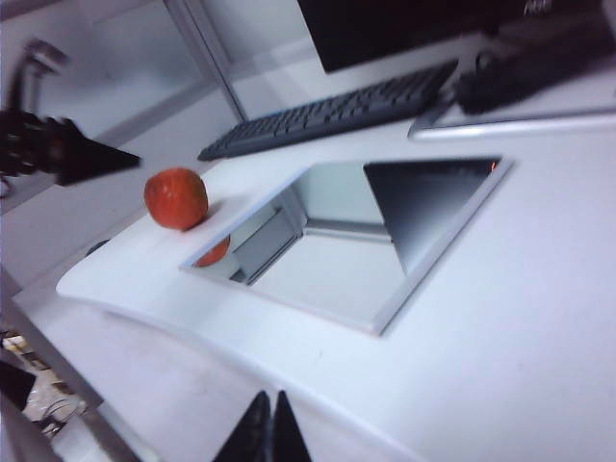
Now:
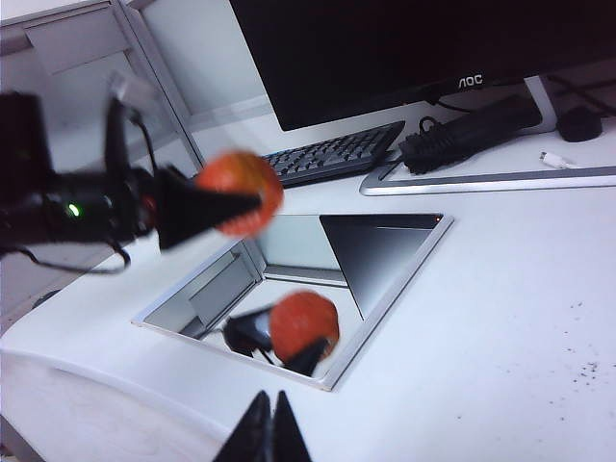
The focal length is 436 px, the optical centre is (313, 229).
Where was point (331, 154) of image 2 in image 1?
[377, 98]
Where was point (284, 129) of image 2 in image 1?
[328, 73]
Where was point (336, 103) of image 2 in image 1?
[383, 40]
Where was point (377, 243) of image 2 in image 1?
[427, 189]
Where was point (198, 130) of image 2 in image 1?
[238, 79]
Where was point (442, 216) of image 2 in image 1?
[498, 161]
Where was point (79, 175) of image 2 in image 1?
moved
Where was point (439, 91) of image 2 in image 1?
[499, 20]
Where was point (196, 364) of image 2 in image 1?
[241, 309]
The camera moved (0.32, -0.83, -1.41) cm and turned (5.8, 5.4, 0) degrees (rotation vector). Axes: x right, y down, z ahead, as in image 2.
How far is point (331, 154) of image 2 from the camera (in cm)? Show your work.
Same point in image 1: (377, 98)
Lens distortion: small
Without the rotation = (377, 98) rotated by (-5.8, -5.4, 0) degrees = (334, 146)
Disparity in y = 146 - 154 = -8 px, too small to triangulate
Depth by eye ~ 61.1 cm
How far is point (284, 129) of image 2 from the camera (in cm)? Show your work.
Same point in image 1: (328, 73)
Lens distortion: small
Without the rotation = (328, 73) rotated by (-5.8, -5.4, 0) degrees = (287, 121)
Disparity in y = 121 - 129 = -8 px, too small to triangulate
Depth by eye ~ 60.2 cm
